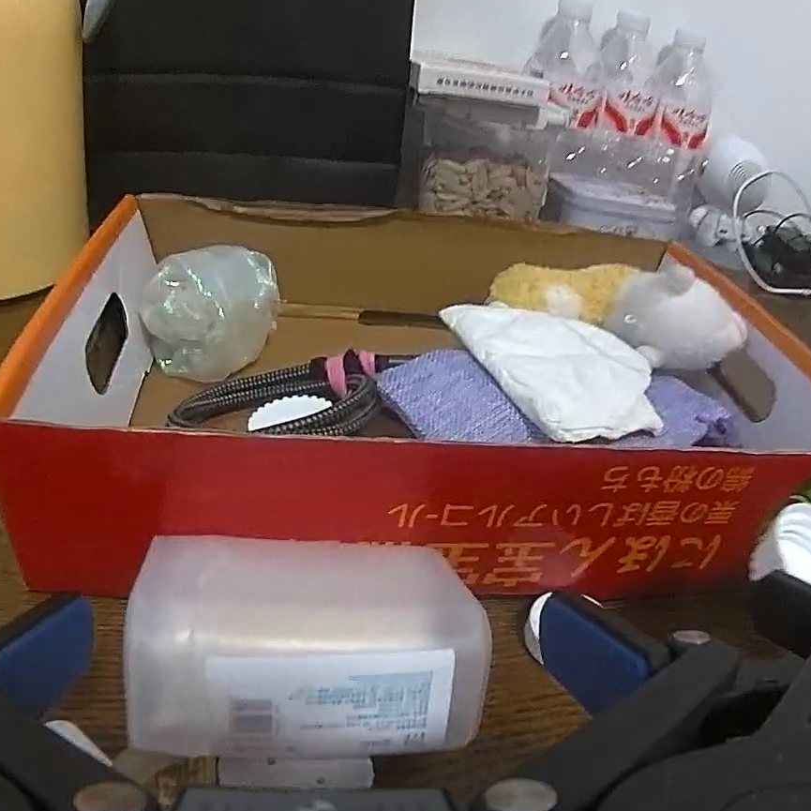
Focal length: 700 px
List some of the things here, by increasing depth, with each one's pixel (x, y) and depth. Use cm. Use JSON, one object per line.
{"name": "translucent plastic container", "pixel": [236, 648], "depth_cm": 14.2}
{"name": "white folded cloth", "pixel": [578, 381], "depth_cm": 26.3}
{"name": "purple cloth", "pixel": [443, 395], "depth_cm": 26.4}
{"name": "purple cloth", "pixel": [691, 417], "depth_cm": 27.2}
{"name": "plush toy", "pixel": [674, 318], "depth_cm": 28.8}
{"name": "plush toy", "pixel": [588, 294], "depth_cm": 33.8}
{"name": "translucent plastic container", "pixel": [478, 158], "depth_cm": 50.3}
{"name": "translucent plastic container", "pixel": [598, 205], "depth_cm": 51.7}
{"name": "clear plastic water bottle", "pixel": [631, 104], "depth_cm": 54.9}
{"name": "clear plastic water bottle", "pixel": [683, 81], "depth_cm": 55.0}

